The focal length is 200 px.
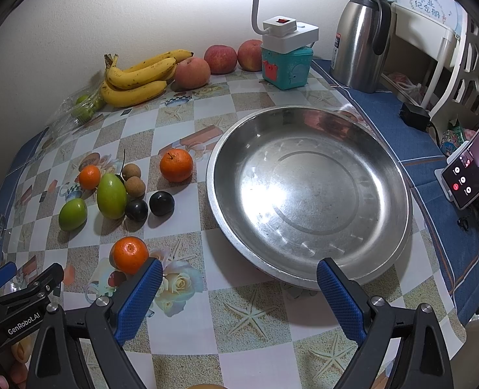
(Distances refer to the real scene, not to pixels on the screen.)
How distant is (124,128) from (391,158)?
0.417 metres

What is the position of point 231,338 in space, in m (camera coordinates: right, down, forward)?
(-0.007, 0.126, 0.141)

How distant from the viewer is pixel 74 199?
19.6cm

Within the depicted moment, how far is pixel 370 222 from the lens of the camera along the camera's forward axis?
0.622 feet

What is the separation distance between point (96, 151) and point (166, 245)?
0.239m

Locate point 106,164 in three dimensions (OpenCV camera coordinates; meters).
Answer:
(-0.211, -0.051, 0.264)

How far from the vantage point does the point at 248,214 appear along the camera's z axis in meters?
0.204

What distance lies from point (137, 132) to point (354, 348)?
411 millimetres

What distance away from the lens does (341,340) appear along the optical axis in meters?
0.129

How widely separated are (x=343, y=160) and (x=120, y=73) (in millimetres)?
451

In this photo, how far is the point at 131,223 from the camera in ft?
0.681

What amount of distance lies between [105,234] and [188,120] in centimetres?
20.8

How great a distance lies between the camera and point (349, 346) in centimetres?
12.4

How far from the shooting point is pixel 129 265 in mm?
156

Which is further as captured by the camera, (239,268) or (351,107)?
(351,107)

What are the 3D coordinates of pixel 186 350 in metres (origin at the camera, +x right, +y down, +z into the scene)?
(-0.048, 0.140, 0.135)

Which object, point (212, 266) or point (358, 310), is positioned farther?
point (212, 266)

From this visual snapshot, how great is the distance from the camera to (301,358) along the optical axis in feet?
0.409

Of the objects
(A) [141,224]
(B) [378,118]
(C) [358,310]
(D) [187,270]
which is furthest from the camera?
(B) [378,118]

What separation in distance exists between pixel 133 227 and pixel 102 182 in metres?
0.065

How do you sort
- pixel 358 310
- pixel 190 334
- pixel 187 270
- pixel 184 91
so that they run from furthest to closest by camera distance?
pixel 184 91
pixel 187 270
pixel 190 334
pixel 358 310

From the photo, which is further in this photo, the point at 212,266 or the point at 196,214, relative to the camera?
the point at 196,214

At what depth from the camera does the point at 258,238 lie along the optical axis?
188 millimetres
